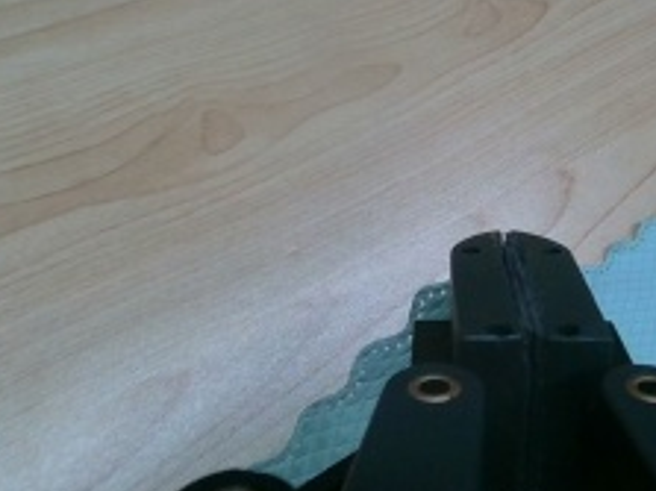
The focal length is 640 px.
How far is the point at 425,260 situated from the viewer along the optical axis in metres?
0.162

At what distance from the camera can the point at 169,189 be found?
169 millimetres

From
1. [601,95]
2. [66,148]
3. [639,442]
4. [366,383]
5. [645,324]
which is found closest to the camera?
[639,442]

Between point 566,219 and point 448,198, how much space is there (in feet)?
0.111

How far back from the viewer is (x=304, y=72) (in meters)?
0.193

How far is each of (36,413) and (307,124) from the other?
0.096 meters

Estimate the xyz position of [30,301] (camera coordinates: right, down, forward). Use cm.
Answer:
(-6.3, 1.2, 15.3)

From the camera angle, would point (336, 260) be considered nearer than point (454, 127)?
Yes

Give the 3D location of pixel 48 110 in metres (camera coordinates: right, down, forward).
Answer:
(-0.071, -0.035, 0.181)

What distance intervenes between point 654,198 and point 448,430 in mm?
144

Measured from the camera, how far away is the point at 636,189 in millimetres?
177

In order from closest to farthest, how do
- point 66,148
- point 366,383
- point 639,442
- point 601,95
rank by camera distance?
point 639,442
point 366,383
point 66,148
point 601,95

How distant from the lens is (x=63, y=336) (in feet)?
0.487

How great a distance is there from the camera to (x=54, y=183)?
0.169m

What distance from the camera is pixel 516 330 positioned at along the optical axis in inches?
3.14

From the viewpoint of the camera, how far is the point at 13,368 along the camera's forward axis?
14.4 centimetres

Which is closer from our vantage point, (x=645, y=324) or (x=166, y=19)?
(x=645, y=324)

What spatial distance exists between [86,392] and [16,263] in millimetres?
36

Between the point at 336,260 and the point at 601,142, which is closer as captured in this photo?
the point at 336,260

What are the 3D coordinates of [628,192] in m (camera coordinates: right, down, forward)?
(0.089, -0.016, 0.177)

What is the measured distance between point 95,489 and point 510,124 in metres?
0.141

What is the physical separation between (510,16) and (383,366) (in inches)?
5.55

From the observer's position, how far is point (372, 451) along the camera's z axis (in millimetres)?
62
